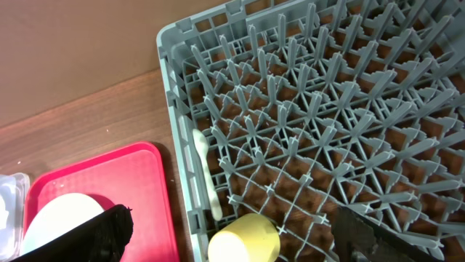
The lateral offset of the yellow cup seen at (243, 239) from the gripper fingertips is 0.016 m to the right.
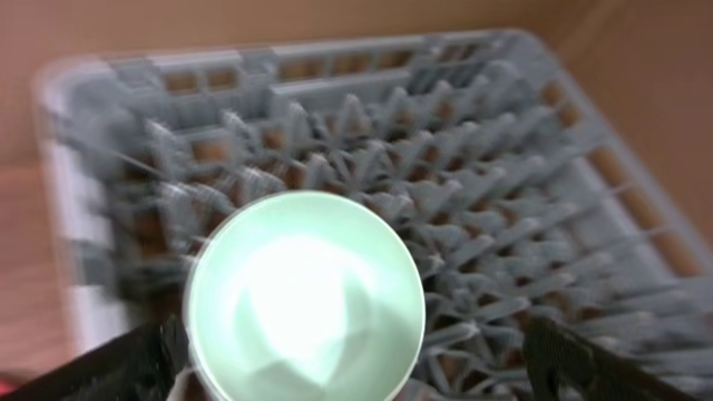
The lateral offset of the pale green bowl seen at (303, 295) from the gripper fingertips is 0.033 m to the left.
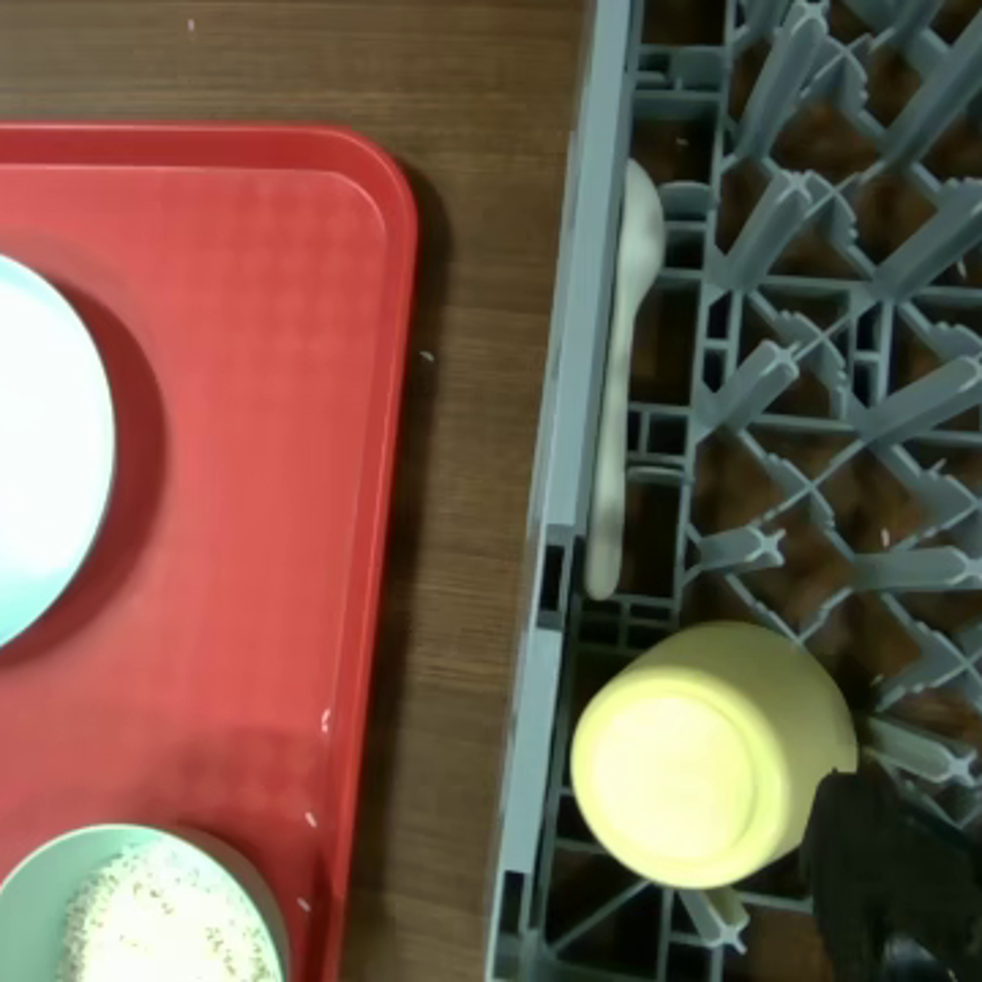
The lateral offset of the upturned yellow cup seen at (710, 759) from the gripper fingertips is 0.083 m to the right.
